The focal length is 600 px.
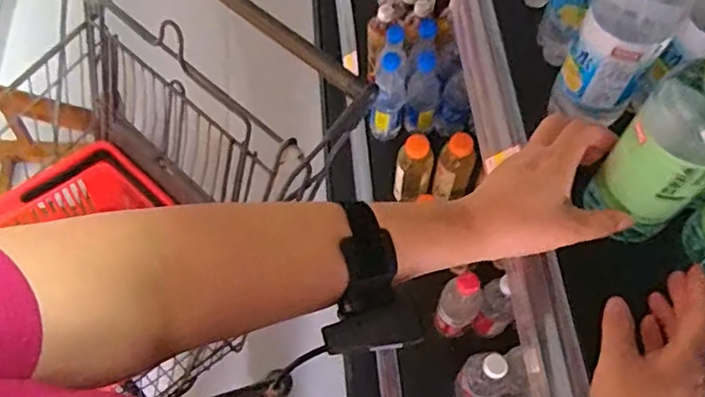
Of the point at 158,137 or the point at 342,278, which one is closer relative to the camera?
the point at 342,278

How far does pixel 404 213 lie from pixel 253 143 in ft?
1.374

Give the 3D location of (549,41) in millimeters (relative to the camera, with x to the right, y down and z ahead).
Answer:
(189, -151, 570)

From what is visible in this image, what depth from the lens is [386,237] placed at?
40.7 cm

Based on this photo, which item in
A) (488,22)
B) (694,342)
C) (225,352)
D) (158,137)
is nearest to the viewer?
(694,342)

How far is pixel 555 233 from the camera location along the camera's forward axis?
0.427 m

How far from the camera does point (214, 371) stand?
103.1 centimetres

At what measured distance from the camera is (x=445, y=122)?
1202 mm

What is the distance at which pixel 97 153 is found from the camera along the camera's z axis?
103.3cm

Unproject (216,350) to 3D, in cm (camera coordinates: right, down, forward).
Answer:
(-23.6, 26.4, 103.6)

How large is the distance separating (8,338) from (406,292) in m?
0.894

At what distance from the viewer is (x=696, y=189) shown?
410 mm

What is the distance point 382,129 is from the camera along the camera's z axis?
120.0 cm

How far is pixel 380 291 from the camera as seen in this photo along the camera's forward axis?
40.3 cm

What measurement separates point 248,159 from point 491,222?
455mm

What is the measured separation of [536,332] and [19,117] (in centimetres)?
147.2

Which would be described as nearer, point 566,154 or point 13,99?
point 566,154

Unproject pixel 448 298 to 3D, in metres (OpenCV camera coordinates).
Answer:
(0.151, 0.156, 0.934)

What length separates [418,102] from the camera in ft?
3.865

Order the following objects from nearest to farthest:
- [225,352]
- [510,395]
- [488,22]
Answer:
[488,22] → [510,395] → [225,352]

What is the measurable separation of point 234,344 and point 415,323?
335mm

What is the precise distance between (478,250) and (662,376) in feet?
0.466
